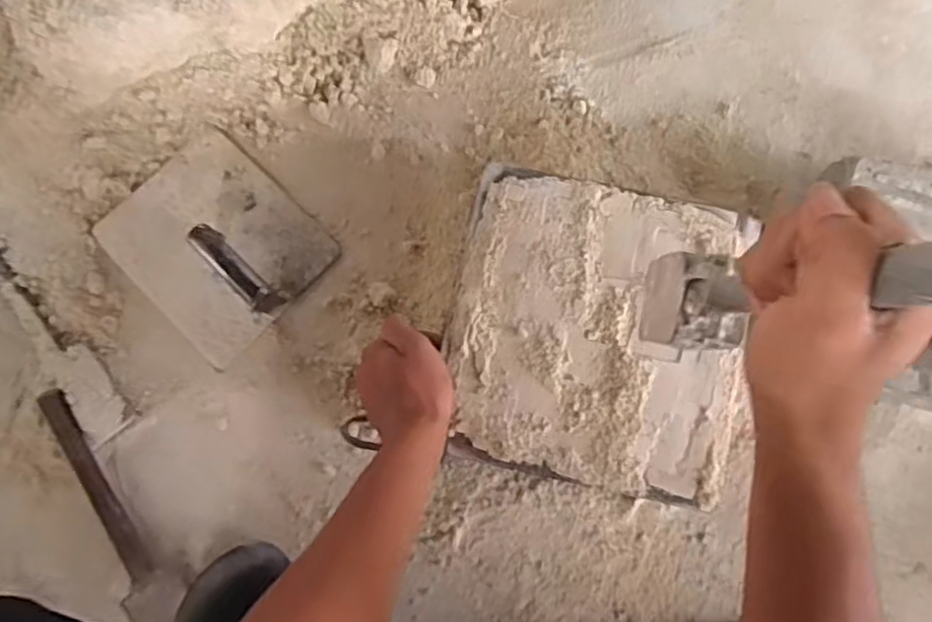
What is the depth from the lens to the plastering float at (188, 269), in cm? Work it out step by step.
Edges: (150, 176), (283, 314)
True span across the line of sight ≈ 18.9 cm
Apparent span = sqrt((283 - 150)^2 + (314 - 176)^2) = 192 px
Focal length ≈ 660 px
Depth = focal length * true span / apparent span = 660 * 18.9 / 192 = 65.0 cm
